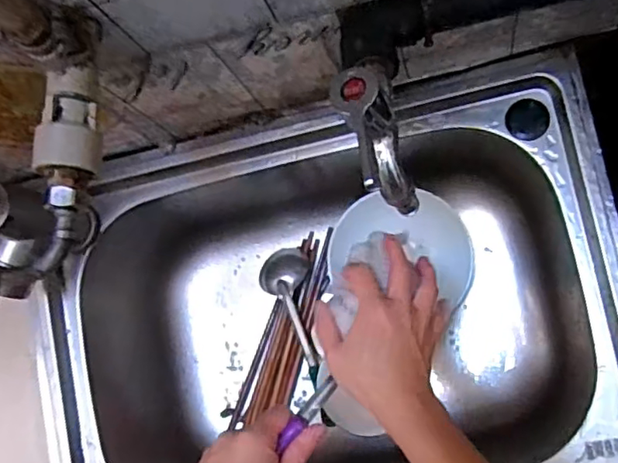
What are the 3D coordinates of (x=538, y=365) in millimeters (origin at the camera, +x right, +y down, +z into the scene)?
(242, 141, 580)

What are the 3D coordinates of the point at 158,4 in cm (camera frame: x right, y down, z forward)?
(-8.7, -13.4, 36.7)

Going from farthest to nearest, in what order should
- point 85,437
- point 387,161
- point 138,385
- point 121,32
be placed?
point 138,385 → point 85,437 → point 121,32 → point 387,161

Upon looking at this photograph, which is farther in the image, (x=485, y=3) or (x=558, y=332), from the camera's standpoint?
(x=558, y=332)

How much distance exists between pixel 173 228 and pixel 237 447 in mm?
356

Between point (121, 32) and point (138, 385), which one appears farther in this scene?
point (138, 385)

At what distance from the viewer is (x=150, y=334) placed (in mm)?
686

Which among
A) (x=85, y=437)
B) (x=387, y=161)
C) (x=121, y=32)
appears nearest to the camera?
(x=387, y=161)

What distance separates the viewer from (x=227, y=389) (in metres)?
0.703

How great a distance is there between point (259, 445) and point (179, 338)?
33.1 cm

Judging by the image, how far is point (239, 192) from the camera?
70.3cm

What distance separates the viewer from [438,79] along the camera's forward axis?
20.16 inches

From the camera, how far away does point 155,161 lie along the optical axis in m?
0.564

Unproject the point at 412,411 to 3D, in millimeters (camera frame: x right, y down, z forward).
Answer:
(73, 128, 397)

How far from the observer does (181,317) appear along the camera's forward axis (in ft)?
2.304

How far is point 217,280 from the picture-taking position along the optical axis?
2.345 ft

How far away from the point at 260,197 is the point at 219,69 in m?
0.267

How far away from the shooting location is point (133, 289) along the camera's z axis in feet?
2.180

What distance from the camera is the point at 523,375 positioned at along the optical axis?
588 mm

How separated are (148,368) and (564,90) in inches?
20.55

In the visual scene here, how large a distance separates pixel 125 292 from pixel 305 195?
0.749 feet

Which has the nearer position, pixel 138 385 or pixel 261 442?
pixel 261 442

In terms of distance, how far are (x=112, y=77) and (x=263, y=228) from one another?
12.20 inches
